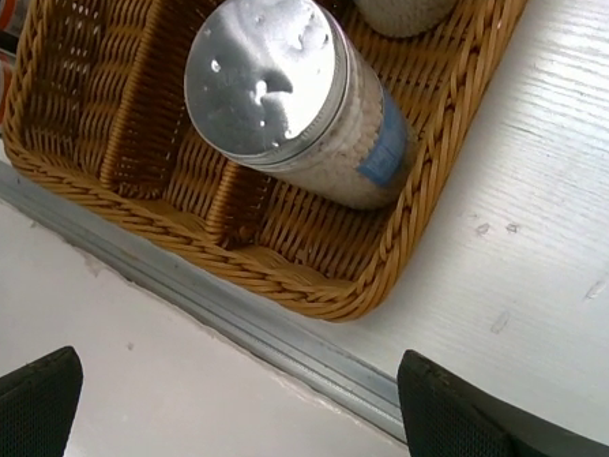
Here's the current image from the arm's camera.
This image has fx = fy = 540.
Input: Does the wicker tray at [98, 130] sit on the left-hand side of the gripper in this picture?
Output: Yes.
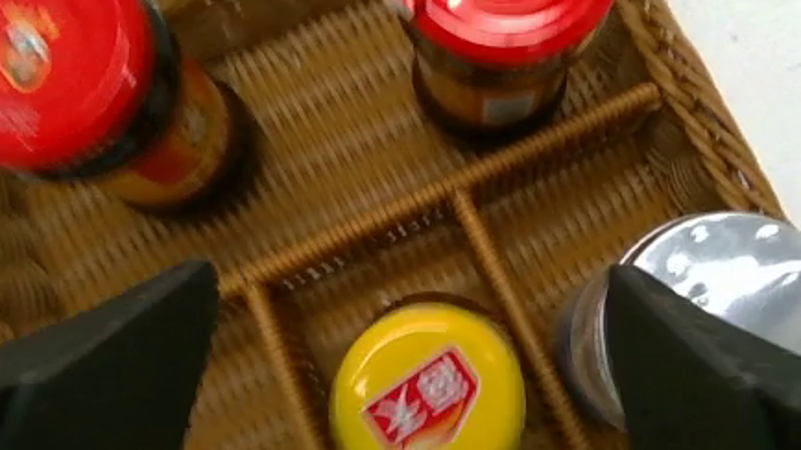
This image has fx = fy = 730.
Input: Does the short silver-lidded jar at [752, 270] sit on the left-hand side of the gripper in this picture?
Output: No.
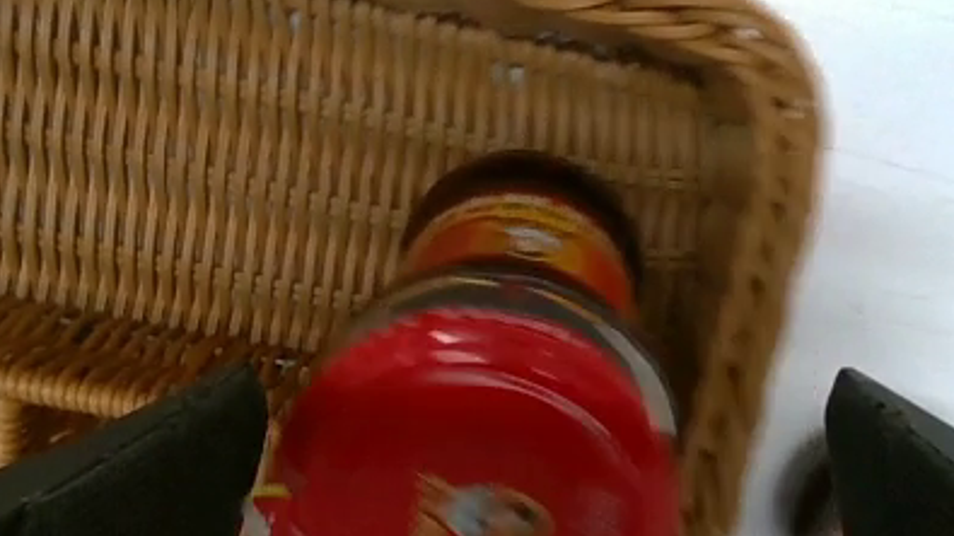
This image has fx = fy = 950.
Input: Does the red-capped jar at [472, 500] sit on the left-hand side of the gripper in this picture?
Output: Yes.
